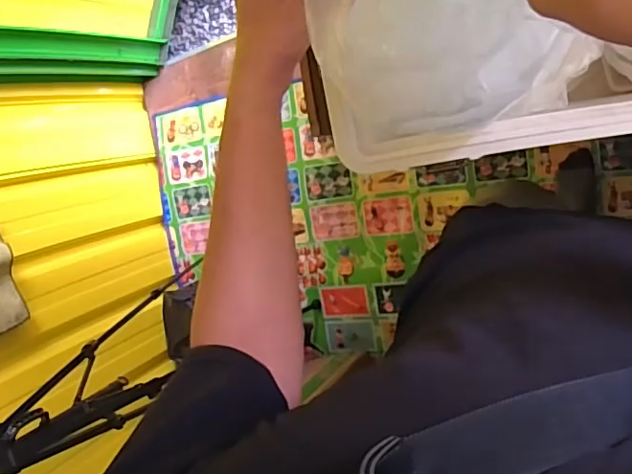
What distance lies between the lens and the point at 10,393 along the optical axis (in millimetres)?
1087

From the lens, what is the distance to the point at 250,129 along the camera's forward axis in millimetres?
429

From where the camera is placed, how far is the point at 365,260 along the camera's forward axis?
4.764ft

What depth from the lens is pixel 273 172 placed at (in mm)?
439

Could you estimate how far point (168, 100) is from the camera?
1.663m

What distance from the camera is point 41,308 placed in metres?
1.218

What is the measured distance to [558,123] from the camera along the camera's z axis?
50.2 centimetres
